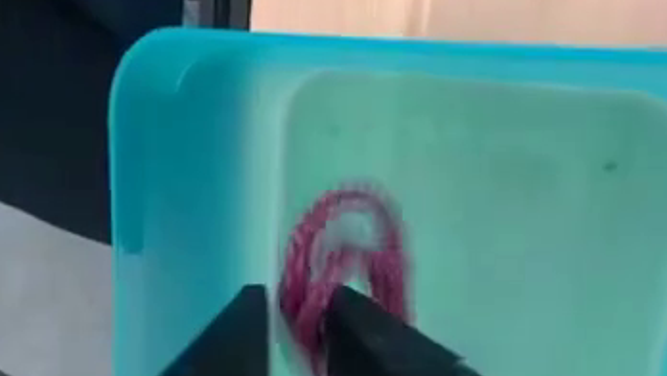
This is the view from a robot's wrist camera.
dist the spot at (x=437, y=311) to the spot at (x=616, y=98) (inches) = 3
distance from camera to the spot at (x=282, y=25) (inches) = 8
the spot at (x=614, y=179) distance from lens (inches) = 7
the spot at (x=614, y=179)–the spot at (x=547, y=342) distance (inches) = 2
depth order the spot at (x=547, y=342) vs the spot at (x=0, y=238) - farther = spot at (x=0, y=238)
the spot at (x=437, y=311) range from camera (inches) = 8
